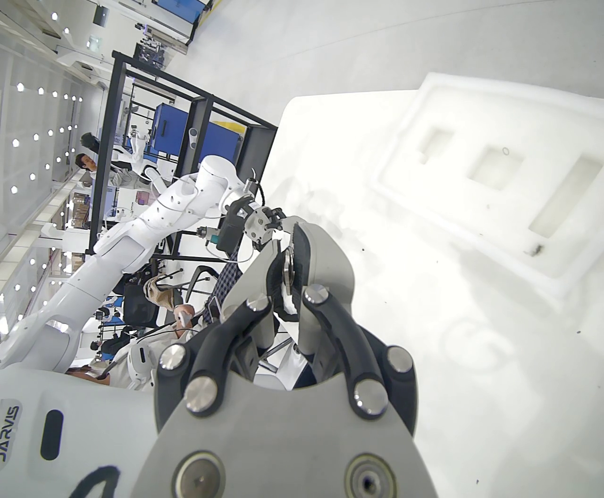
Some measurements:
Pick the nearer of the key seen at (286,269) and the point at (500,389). key seen at (286,269)
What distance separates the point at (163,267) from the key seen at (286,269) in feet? 15.1
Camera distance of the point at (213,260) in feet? 4.3
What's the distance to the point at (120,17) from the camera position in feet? 14.3
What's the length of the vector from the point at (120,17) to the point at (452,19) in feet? 22.4
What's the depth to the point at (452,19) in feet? 3.0
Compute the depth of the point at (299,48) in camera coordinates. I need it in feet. 5.9
